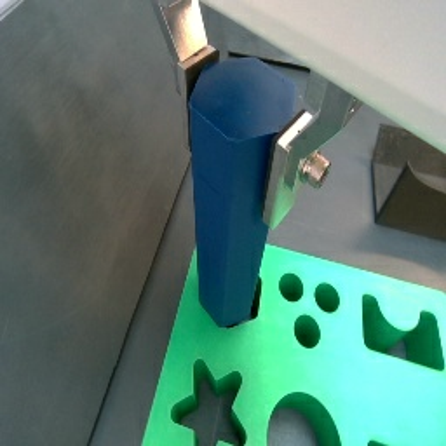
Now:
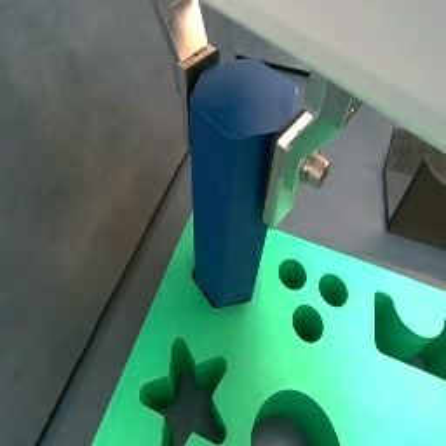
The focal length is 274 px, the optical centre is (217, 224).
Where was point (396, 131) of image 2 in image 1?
[382, 127]
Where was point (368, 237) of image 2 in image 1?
[358, 234]
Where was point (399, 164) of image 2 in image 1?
[386, 158]
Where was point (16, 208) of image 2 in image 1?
[49, 249]
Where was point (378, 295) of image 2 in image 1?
[365, 297]
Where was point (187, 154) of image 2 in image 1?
[189, 162]
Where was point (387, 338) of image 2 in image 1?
[373, 334]
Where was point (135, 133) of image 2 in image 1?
[142, 154]
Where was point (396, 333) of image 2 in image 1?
[380, 328]
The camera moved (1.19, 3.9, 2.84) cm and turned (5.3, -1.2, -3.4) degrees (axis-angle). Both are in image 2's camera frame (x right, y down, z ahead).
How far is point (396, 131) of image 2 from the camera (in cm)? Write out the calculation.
In image 1: (382, 127)
Lens distortion: small, but non-square pixels can throw off triangulation
Depth by eye: about 34.1 cm
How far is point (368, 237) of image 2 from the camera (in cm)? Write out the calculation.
In image 1: (358, 234)
Lens distortion: small
Without the rotation = (358, 234) rotated by (-5.3, 1.2, 3.4) degrees = (365, 269)
Shift in y = 269 - 237 = 32 px
Pixels from centre = 269 - 224 = 45 px
Depth = (focal length * move down - pixels from centre * move ahead) / shift = (274 * 3.9 - 45 * 2.84) / 32 = (1068.6 - 127.8) / 32 = 940.8 / 32 = 29.4 cm
